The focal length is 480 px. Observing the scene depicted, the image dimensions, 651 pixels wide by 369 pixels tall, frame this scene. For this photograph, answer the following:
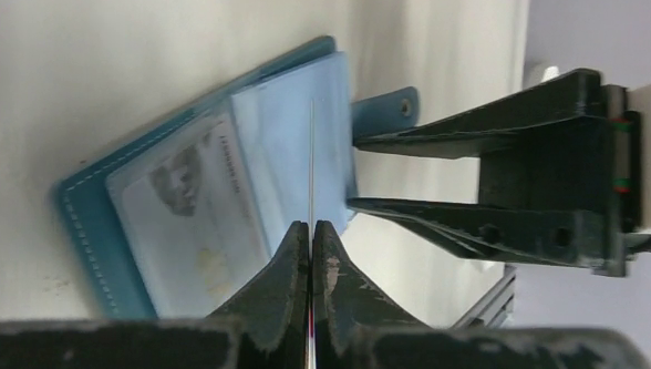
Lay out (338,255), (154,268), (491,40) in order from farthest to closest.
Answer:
(491,40) → (154,268) → (338,255)

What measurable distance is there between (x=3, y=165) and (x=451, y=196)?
373 millimetres

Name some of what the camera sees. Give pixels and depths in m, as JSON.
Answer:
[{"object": "thin card", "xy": [311, 161], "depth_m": 0.227}, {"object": "pale card", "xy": [197, 206], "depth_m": 0.172}]

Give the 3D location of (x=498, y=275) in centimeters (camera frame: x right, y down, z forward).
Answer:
(23.0, 12.1, 64.2)

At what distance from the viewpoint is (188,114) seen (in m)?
0.171

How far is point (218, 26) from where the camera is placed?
0.180m

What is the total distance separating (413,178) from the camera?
1.177 feet

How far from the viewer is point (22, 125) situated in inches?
4.97

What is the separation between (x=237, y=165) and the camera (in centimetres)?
18.6

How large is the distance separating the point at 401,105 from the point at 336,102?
0.037 m

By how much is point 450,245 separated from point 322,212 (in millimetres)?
80

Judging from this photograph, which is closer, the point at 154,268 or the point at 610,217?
the point at 154,268

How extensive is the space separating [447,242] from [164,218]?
16.4cm

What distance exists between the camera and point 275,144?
203 millimetres

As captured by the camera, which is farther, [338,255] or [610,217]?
[610,217]

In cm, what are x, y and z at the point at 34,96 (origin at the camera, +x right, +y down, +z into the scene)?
(-7.9, -2.4, 12.8)

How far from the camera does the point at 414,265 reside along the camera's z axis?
0.378 metres

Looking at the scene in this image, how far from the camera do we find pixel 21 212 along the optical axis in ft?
0.422
